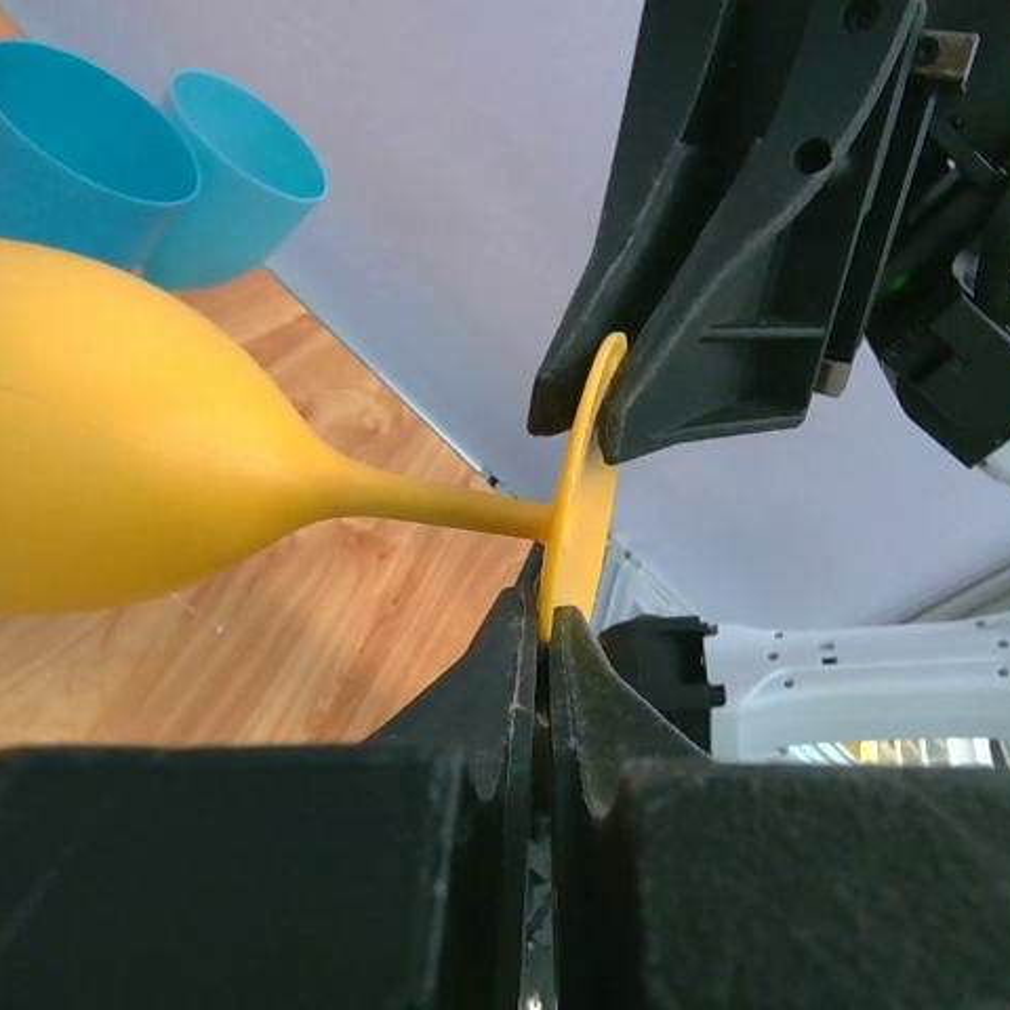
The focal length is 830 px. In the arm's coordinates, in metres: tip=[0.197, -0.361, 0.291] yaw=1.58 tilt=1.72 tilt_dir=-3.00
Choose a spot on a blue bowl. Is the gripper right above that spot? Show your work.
Blue bowl: at (59, 114)
Where the gripper would land: (543, 614)
Gap right in the image ~ -0.176 m
Gap up in the image ~ 0.266 m
Image right, in the arm's axes = (cos(yaw), sin(yaw)) = (cos(1.58), sin(1.58)) = (-0.009, 1.000)
Image up, in the arm's axes = (-sin(yaw), cos(yaw)) = (-1.000, -0.009)
Move = gap right * image right + gap up * image up = -0.176 * (-0.009, 1.000) + 0.266 * (-1.000, -0.009) = (-0.264, -0.178) m
New position = tip + move = (0.197, -0.361) + (-0.264, -0.178) = (-0.067, -0.539) m
Length of the move = sqrt((-0.264)**2 + (-0.178)**2) = 0.318 m
Lined up (within 0.02 m)? 0.318 >= 0.02, so no
